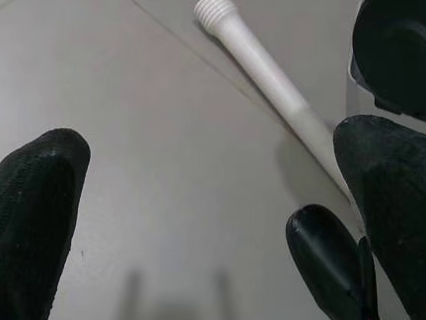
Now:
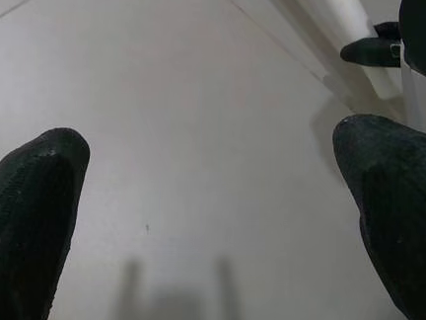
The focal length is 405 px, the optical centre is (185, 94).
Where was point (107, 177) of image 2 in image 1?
hidden
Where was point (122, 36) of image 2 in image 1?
[58, 65]
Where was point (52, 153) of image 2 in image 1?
on the gripper
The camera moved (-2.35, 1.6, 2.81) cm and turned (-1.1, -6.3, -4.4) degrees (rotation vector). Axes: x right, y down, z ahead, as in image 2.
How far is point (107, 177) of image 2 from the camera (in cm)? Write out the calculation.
Same point in image 1: hidden, so can't triangulate
Estimated depth ~ 45.1 cm
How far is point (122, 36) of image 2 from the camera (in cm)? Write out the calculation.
Same point in image 1: (58, 65)
Lens distortion: small
Corrected for the turn = (58, 65) rotated by (1.1, 6.3, 4.4) degrees = (108, 50)
Shift in x = 108 - 122 = -14 px
Pixels from centre = 108 - 185 = -77 px
Depth = (focal length * move right - pixels from centre * move ahead) / shift = (405 * (-2.35) - (-77) * 2.81) / (-14) = (-951.75 - (-216.37)) / (-14) = -735.38 / (-14) = 52.5 cm
